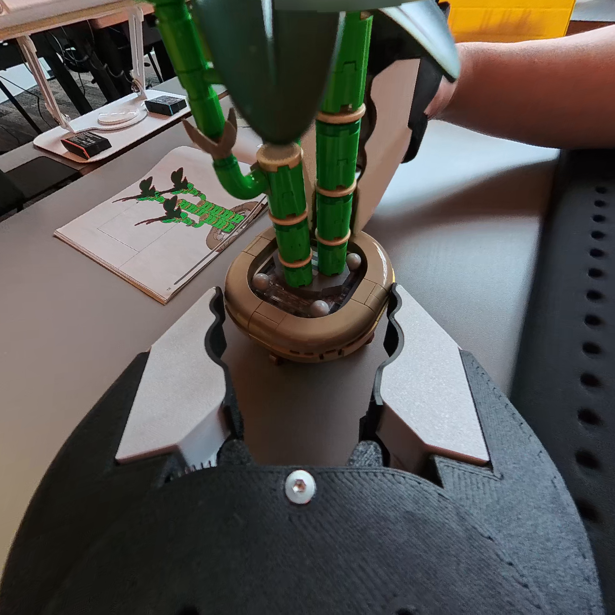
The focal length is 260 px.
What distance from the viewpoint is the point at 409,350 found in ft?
0.287

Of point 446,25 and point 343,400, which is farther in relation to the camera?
point 343,400

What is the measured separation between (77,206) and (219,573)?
39.4cm

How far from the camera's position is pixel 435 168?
0.959 ft

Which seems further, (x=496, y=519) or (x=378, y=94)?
(x=378, y=94)

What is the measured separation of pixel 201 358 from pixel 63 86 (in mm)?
2125

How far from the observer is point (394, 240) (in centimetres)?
23.5

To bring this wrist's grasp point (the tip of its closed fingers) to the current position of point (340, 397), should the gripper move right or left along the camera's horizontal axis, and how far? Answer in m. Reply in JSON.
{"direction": "right", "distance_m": 0.021}

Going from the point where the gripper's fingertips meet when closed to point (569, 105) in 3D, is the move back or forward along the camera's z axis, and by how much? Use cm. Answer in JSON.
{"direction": "forward", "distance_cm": 6.5}

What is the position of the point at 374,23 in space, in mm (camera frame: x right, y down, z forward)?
(39, -165, 150)

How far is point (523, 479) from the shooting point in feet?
0.178

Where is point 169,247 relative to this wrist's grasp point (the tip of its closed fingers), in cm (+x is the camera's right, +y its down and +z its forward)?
(-13.2, -4.4, 9.5)

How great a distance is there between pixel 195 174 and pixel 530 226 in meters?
0.355

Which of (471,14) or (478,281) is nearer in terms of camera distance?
(478,281)

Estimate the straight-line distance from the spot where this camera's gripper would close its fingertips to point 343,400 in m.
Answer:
0.077

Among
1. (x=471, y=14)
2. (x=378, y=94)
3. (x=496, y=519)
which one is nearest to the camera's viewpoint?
(x=496, y=519)

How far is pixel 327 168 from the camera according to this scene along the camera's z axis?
0.332 feet

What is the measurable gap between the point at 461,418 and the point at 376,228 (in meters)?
0.208

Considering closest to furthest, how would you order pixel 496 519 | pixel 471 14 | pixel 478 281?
pixel 496 519 → pixel 478 281 → pixel 471 14

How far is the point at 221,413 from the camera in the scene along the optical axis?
69mm

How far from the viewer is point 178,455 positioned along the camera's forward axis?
0.061 metres

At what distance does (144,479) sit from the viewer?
0.180 ft

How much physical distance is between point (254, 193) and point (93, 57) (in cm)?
195.9

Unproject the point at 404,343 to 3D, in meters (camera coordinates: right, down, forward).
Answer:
(0.034, 0.013, 0.090)

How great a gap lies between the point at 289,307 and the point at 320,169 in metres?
0.071

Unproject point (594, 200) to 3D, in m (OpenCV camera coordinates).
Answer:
(0.240, -0.089, 0.216)

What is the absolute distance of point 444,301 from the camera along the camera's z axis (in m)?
0.197
